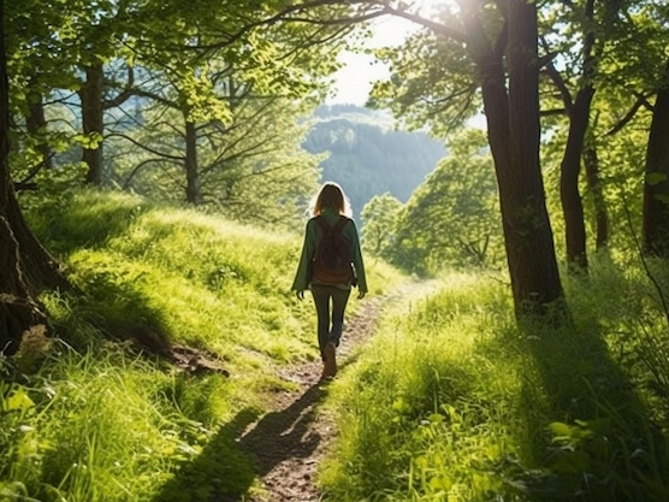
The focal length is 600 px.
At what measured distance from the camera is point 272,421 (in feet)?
18.2

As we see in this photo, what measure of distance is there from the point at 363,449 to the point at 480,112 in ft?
25.8

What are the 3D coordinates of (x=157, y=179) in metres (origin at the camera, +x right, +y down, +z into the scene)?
(-8.35, -3.34, 28.27)

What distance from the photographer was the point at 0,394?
3381 millimetres

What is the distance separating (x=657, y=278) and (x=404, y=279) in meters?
14.6

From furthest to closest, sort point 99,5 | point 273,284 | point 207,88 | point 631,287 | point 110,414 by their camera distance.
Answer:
1. point 273,284
2. point 207,88
3. point 99,5
4. point 631,287
5. point 110,414

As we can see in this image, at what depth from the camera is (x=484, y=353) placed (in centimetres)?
542

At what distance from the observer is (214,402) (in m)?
5.16

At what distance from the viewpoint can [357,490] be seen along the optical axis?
3.88 metres

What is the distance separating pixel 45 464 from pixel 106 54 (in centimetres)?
561

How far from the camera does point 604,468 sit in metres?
2.57

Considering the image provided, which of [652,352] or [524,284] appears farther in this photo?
[524,284]

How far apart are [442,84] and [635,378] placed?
6.57 m

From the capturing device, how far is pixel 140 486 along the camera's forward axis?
342cm

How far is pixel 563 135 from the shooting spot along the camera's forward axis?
603 inches

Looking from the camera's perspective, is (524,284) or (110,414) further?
(524,284)

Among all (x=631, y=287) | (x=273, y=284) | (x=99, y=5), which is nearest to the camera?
(x=631, y=287)

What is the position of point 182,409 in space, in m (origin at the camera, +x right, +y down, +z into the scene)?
(-1.23, 1.28, 4.85)

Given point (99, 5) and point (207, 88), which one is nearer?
point (99, 5)

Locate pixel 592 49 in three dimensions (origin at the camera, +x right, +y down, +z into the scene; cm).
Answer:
(400, -311, 930)

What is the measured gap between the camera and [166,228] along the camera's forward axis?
443 inches

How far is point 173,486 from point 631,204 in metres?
11.8

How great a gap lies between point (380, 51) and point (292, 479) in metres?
6.94
